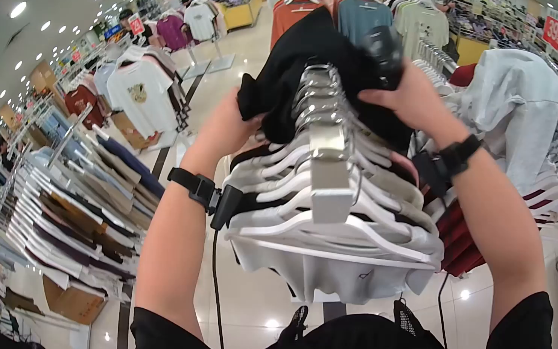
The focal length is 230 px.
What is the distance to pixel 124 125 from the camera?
7.220ft

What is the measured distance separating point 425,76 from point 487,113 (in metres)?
0.14

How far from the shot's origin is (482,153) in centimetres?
19.9

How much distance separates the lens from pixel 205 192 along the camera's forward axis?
305mm

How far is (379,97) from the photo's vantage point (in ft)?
0.96

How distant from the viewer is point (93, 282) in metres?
0.67

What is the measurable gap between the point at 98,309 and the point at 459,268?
2.39 m

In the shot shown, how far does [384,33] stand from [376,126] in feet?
0.53

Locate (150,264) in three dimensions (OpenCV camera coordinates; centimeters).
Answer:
(-16.3, 11.0, 24.2)

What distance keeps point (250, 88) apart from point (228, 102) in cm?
4.2

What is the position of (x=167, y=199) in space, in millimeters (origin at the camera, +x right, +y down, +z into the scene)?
(-151, 31, 286)

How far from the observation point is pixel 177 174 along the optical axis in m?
0.31

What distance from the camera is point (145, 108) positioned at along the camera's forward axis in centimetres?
137.9

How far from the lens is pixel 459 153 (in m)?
0.22

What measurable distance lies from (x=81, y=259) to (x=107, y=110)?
6.428ft

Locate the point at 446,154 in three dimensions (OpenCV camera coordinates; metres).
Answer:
(0.208, -0.030, 0.233)

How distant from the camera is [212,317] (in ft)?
4.14
